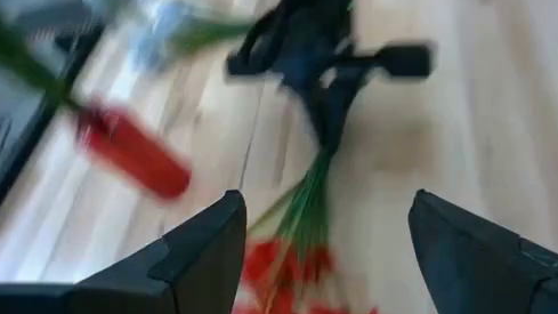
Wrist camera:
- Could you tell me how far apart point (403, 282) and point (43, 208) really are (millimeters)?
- 436 mm.
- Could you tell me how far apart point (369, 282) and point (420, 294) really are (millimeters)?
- 39 mm.
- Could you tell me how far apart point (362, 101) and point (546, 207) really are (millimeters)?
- 187 mm.
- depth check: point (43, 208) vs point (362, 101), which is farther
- Point (43, 208).
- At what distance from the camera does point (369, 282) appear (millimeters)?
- 290 mm.
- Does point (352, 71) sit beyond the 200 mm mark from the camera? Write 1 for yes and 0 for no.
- 1
